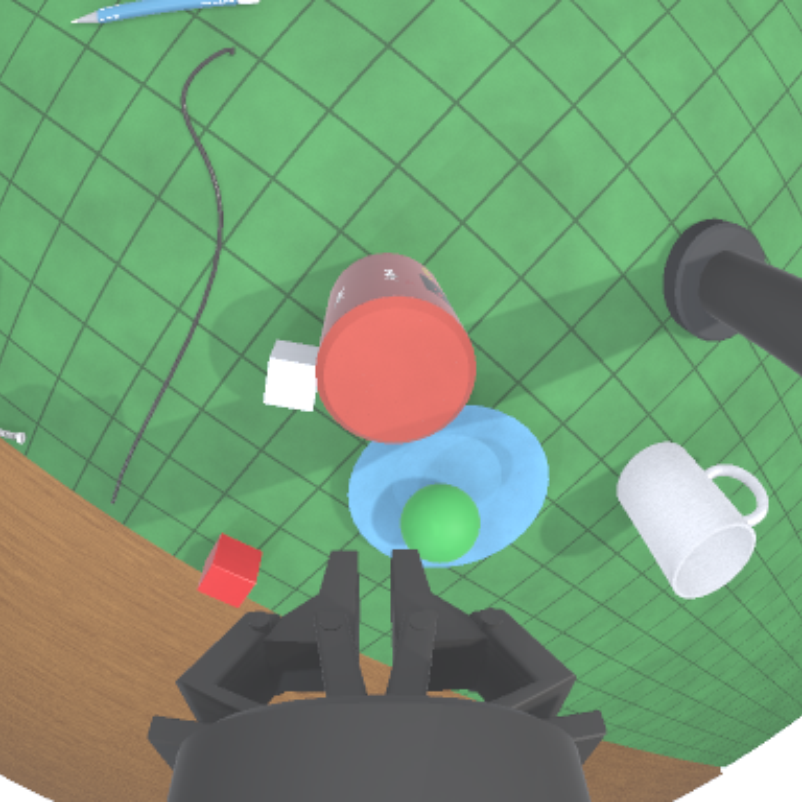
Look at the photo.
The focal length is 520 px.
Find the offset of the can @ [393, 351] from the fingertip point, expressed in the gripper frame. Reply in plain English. 0.009 m to the right, 0.014 m up and 0.119 m forward in the gripper frame.
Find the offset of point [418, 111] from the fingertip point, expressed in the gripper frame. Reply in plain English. 0.028 m to the right, 0.124 m up and 0.230 m forward in the gripper frame.
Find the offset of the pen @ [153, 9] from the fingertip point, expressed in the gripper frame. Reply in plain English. 0.130 m to the left, 0.202 m up and 0.219 m forward in the gripper frame.
